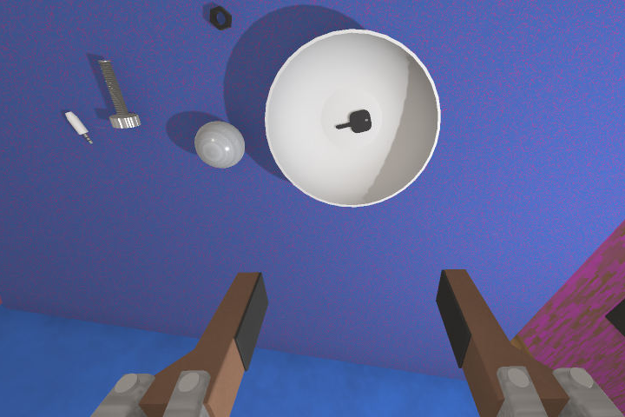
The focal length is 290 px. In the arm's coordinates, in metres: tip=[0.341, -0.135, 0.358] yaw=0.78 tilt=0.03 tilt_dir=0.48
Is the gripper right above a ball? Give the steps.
Ball: pixel (220, 144)
Spot straight below the gripper: (342, 114)
Gap right in the picture ~ -0.142 m
Gap up in the picture ~ -0.018 m
Picture right, in the arm's axes = (cos(yaw), sin(yaw)) = (cos(0.78), sin(0.78)) = (0.711, 0.703)
Picture up, in the arm's axes = (-sin(yaw), cos(yaw)) = (-0.703, 0.711)
Move = gap right * picture right + gap up * picture up = -0.142 * (0.711, 0.703) + (-0.018) * (-0.703, 0.711) = (-0.088, -0.113) m
Target = tip + move = (0.341, -0.135) + (-0.088, -0.113) = (0.253, -0.248) m
Distance to move = sqrt((-0.088)**2 + (-0.113)**2) = 0.143 m
Lined up (within 0.02 m)? 0.143 >= 0.02, so no
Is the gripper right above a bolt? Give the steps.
Bolt: pixel (118, 99)
Spot straight below the gripper: (342, 114)
Gap right in the picture ~ -0.261 m
Gap up in the picture ~ 0.028 m
Picture right, in the arm's axes = (cos(yaw), sin(yaw)) = (cos(0.78), sin(0.78)) = (0.711, 0.703)
Picture up, in the arm's axes = (-sin(yaw), cos(yaw)) = (-0.703, 0.711)
Move = gap right * picture right + gap up * picture up = -0.261 * (0.711, 0.703) + 0.028 * (-0.703, 0.711) = (-0.205, -0.164) m
Target = tip + move = (0.341, -0.135) + (-0.205, -0.164) = (0.136, -0.299) m
Distance to move = sqrt((-0.205)**2 + (-0.164)**2) = 0.263 m
Lined up (within 0.02 m)? 0.263 >= 0.02, so no
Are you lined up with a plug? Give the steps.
Plug: pixel (77, 125)
Spot straight below the gripper: (342, 114)
Gap right in the picture ~ -0.331 m
Gap up in the picture ~ -0.003 m
Picture right, in the arm's axes = (cos(yaw), sin(yaw)) = (cos(0.78), sin(0.78)) = (0.711, 0.703)
Picture up, in the arm's axes = (-sin(yaw), cos(yaw)) = (-0.703, 0.711)
Move = gap right * picture right + gap up * picture up = -0.331 * (0.711, 0.703) + (-0.003) * (-0.703, 0.711) = (-0.233, -0.235) m
Target = tip + move = (0.341, -0.135) + (-0.233, -0.235) = (0.108, -0.370) m
Distance to move = sqrt((-0.233)**2 + (-0.235)**2) = 0.331 m
Lined up (within 0.02 m)? 0.331 >= 0.02, so no
